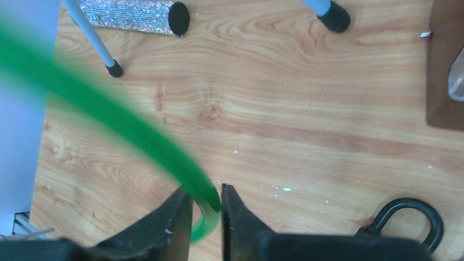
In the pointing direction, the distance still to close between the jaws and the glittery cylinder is 27.3 centimetres.
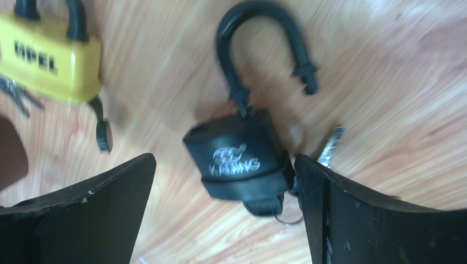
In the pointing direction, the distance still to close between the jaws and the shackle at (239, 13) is 2.6 centimetres.
